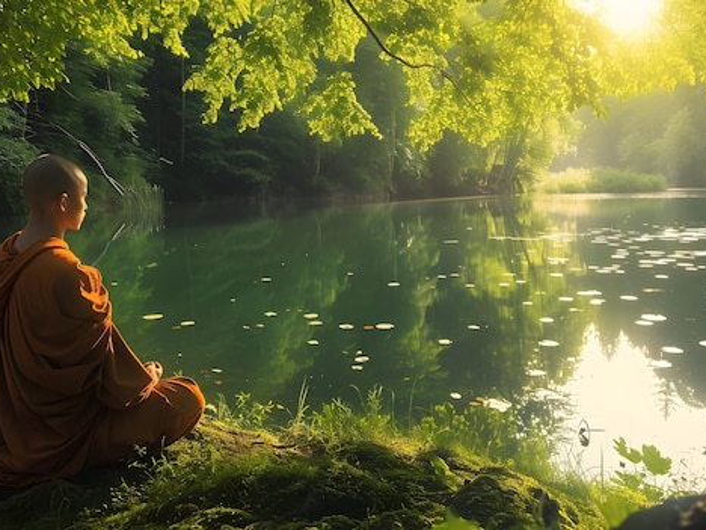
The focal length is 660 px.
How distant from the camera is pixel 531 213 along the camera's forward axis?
3017 cm

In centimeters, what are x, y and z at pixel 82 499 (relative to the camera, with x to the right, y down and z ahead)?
(-112, 96, 270)

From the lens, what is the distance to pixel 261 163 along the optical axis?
1366 inches

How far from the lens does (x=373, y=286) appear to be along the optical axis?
39.7ft

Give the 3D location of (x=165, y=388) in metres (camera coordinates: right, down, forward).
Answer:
(-0.91, 0.60, 3.17)

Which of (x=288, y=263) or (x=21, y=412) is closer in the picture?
(x=21, y=412)

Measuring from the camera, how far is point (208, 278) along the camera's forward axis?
12.7 metres

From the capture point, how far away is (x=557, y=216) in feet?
92.0

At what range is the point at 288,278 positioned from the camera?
12690mm

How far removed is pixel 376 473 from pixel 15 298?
5.71ft

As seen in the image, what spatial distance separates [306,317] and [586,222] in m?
17.5

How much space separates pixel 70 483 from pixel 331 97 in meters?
5.43

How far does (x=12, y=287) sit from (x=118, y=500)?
3.33ft

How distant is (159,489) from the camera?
2738 millimetres

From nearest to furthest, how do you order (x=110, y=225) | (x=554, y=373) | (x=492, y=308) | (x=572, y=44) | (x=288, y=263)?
(x=572, y=44)
(x=554, y=373)
(x=492, y=308)
(x=288, y=263)
(x=110, y=225)

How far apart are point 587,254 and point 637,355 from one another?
8.27 metres

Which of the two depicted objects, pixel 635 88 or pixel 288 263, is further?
pixel 288 263

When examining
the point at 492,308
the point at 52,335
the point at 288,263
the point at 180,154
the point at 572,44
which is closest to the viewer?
the point at 52,335

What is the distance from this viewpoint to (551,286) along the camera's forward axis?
11.7m

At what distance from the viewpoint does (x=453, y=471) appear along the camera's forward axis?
3.30 m

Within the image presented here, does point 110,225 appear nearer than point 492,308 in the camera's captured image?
No

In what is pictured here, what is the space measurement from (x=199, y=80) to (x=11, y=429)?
18.4 feet

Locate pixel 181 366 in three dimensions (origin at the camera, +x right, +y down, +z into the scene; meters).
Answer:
(-1.83, 1.08, 7.04)
